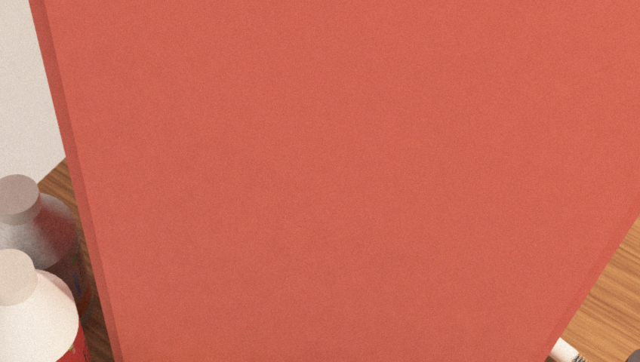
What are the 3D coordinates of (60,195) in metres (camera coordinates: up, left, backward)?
(-0.012, 0.210, -0.768)

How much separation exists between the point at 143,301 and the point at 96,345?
16.0 cm

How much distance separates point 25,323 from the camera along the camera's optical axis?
0.55m

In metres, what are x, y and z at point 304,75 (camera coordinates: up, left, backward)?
(0.042, 0.006, -0.379)

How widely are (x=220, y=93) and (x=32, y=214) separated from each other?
0.25 m

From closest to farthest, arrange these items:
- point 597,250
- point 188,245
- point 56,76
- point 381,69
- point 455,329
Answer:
point 381,69 → point 56,76 → point 597,250 → point 188,245 → point 455,329

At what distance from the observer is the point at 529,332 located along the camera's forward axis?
532 mm

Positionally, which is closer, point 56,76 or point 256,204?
point 56,76

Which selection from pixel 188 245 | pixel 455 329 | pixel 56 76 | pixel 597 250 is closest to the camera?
pixel 56 76

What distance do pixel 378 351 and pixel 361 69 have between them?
9.86 inches

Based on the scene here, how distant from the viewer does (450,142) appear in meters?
0.40

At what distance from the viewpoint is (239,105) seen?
399 mm

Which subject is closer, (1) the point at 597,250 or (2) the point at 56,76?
(2) the point at 56,76

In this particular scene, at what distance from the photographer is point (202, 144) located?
0.42 m

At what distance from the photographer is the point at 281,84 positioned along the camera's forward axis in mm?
385

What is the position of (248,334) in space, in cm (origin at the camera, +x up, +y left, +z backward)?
(-9.3, 4.3, -57.6)

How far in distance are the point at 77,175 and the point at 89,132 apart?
0.04 m

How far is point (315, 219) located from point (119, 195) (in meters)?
0.10

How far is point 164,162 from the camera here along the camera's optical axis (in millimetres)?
440

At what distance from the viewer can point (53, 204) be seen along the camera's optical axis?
24.63 inches

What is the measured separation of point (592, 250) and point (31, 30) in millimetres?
1773

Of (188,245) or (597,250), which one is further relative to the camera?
(188,245)

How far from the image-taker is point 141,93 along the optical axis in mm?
401
